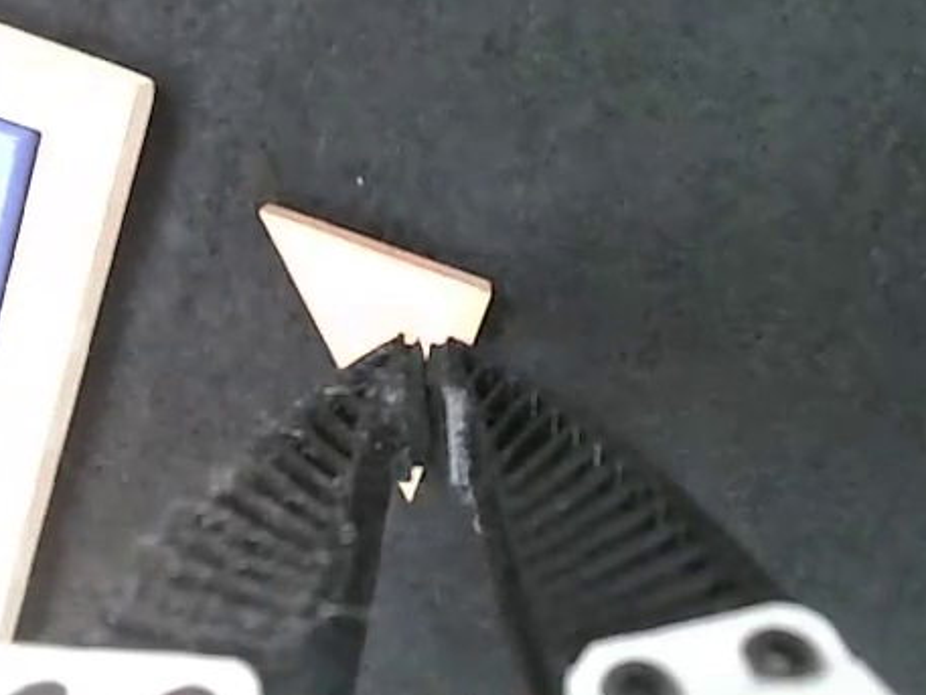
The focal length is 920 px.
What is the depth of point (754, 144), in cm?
13.5
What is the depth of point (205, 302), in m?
0.137
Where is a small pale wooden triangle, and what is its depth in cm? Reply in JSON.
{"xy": [371, 278], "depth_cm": 13.3}
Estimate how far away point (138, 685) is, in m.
0.074
